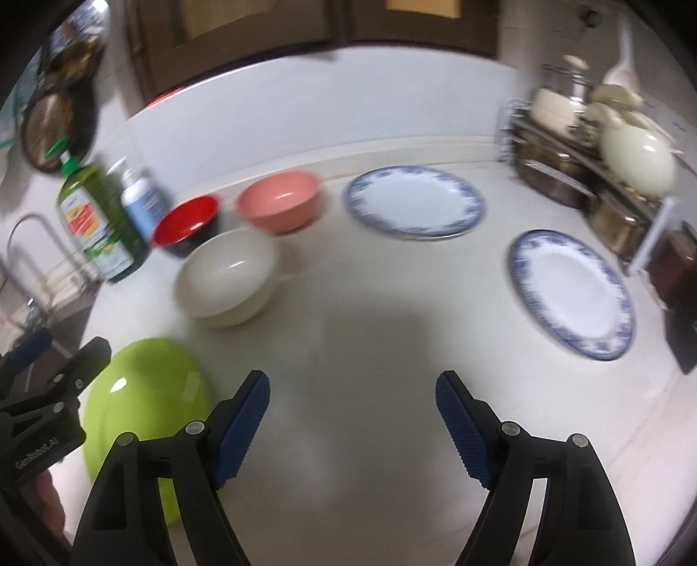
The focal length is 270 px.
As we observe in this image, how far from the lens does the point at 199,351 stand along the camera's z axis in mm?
262

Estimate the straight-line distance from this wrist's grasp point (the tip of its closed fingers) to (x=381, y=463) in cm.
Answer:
11.1

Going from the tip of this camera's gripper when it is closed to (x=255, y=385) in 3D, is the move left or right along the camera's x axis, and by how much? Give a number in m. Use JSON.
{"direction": "left", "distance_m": 0.038}

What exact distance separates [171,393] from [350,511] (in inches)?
8.24

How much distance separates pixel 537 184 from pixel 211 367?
2.032 ft

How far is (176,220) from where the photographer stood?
35.3cm

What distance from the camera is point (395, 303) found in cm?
28.2

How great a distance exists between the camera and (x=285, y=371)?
0.24m

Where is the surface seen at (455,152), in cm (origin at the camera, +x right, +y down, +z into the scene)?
(21.7, -30.8, 47.5)

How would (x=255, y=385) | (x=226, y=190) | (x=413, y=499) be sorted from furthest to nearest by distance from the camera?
(x=226, y=190)
(x=413, y=499)
(x=255, y=385)

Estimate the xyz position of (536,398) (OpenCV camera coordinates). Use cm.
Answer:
(17.3, 9.4, 19.7)

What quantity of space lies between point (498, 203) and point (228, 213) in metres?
0.48

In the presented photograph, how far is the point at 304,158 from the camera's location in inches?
16.93

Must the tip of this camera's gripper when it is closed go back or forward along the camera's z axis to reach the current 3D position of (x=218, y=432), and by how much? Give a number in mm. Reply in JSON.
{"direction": "back", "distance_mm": 62}

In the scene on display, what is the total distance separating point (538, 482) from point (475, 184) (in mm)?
476

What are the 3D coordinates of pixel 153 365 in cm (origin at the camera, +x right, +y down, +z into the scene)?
(-23.0, 7.7, 23.9)

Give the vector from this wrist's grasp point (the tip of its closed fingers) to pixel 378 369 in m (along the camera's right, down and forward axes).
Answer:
(0.022, 0.028, 0.108)

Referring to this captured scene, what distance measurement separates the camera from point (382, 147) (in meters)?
0.45

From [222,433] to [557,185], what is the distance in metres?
0.59

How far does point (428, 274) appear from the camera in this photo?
0.30 m

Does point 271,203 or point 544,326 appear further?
point 271,203

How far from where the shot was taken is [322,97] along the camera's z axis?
0.35 metres

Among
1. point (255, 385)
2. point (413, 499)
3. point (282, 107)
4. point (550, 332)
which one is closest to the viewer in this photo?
point (255, 385)

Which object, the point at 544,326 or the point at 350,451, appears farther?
the point at 544,326

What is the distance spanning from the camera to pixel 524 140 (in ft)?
1.25

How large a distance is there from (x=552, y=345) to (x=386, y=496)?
0.733 feet
